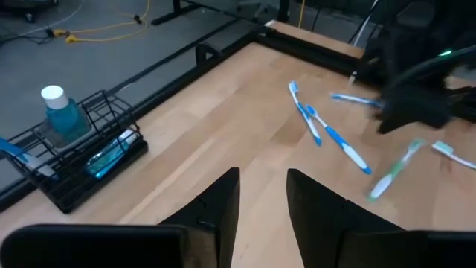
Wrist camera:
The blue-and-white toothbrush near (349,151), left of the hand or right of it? Pretty sure it's right.
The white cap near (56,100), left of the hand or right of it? Pretty sure it's left.
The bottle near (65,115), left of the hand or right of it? Pretty sure it's left.
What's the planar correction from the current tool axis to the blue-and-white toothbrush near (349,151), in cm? It's 19 cm right and 12 cm down.
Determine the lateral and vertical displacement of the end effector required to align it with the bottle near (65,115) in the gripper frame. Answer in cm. Shift 25 cm left and 3 cm down.
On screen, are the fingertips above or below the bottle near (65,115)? The fingertips appear below the bottle near (65,115) in the picture.
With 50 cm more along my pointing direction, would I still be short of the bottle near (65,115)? no
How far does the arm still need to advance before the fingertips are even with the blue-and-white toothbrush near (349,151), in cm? About 31 cm, forward only.
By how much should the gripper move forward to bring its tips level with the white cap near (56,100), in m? About 0.20 m, forward only.
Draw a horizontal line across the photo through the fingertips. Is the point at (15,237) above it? No.
